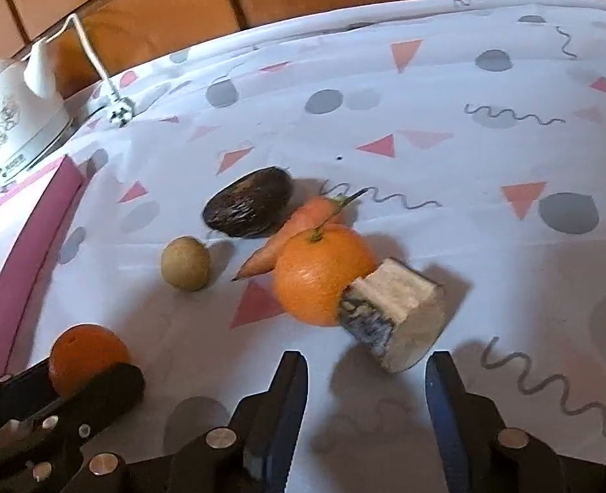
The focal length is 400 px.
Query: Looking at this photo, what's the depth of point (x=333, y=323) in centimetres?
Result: 14.4
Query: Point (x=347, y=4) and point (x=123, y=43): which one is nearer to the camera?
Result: point (x=347, y=4)
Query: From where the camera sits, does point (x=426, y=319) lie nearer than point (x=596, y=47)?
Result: yes
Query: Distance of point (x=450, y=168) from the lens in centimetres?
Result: 19.9
